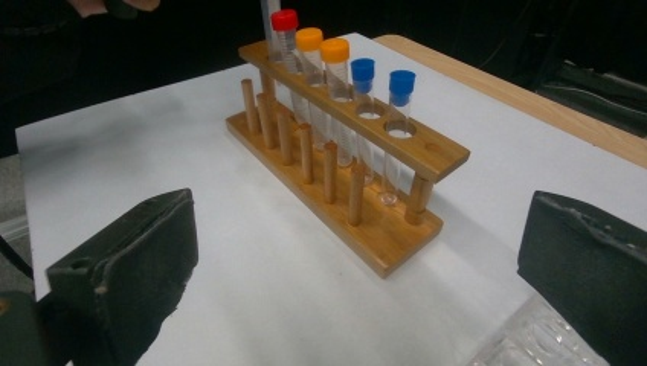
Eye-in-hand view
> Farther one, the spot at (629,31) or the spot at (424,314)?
the spot at (629,31)
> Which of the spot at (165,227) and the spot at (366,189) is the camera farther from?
the spot at (366,189)
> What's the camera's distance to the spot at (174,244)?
0.075 meters
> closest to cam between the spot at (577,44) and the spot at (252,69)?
the spot at (252,69)
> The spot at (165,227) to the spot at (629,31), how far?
2.280 meters
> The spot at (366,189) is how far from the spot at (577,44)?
2.107 meters
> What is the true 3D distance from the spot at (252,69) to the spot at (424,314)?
0.406 meters
